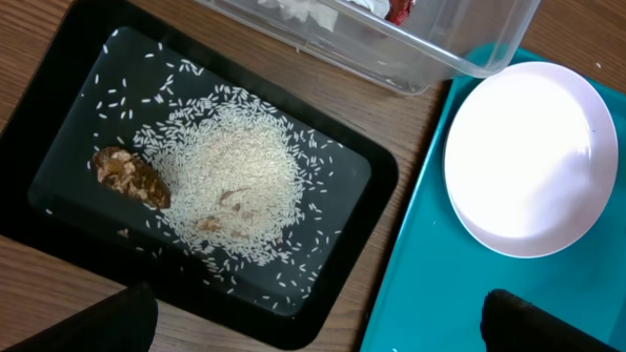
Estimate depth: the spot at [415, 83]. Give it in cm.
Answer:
About 30.7cm.
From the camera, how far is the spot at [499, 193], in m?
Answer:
About 0.333m.
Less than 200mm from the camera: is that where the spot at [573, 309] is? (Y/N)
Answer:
N.
